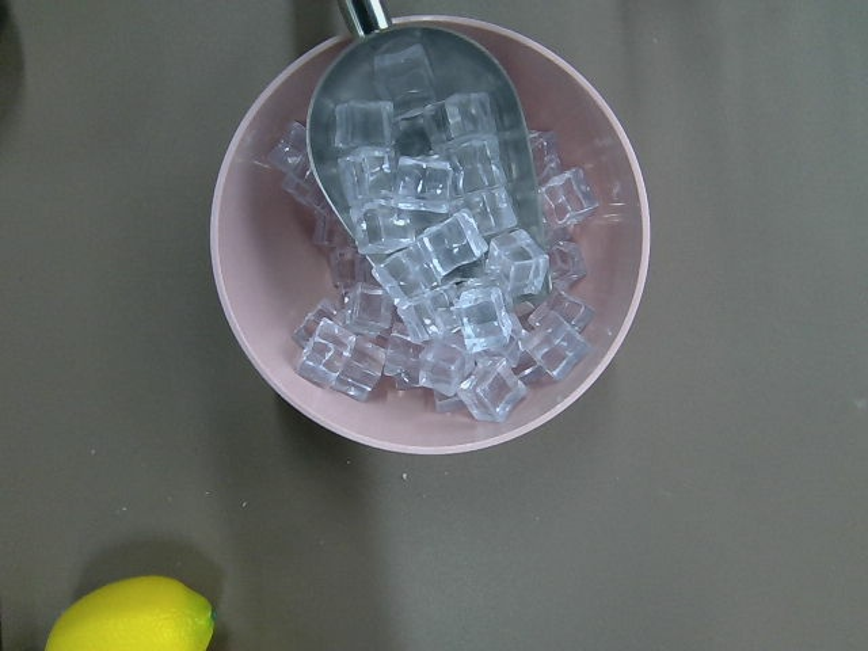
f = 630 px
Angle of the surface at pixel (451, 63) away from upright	41°
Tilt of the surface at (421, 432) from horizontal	80°
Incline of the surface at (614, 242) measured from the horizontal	78°
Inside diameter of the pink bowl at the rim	0.192 meters
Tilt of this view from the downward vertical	1°
